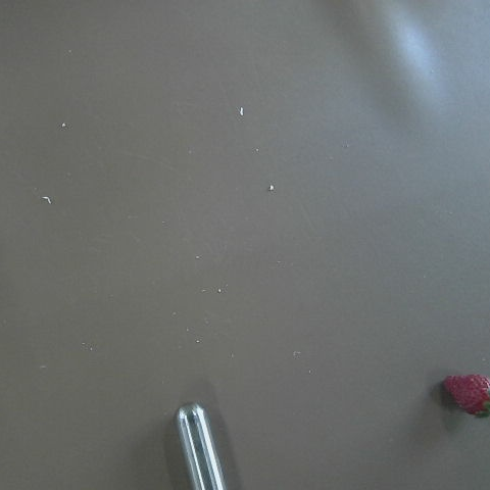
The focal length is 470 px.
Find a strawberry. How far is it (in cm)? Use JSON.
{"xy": [475, 392], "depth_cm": 34.7}
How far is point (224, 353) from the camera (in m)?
0.351
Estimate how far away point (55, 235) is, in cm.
35.3
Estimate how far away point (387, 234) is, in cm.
39.5
